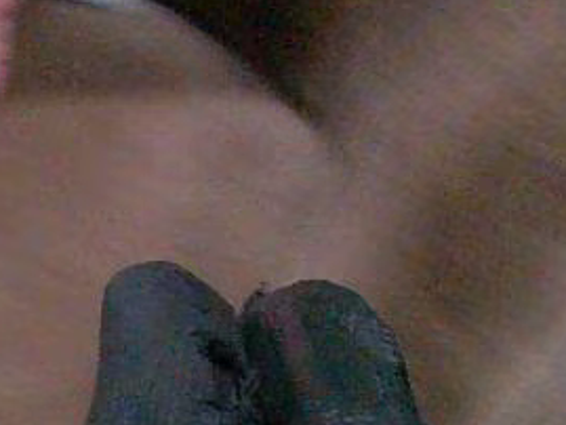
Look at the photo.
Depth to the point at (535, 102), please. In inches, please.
Depth: 13.1in.
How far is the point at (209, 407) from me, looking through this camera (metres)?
Roughly 0.067m from the viewpoint.
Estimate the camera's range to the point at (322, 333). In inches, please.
Close to 3.0in.
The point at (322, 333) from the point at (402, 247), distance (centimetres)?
approx 28.0cm
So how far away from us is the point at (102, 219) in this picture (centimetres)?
Around 48.7cm.
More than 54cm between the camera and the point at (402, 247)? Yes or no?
no
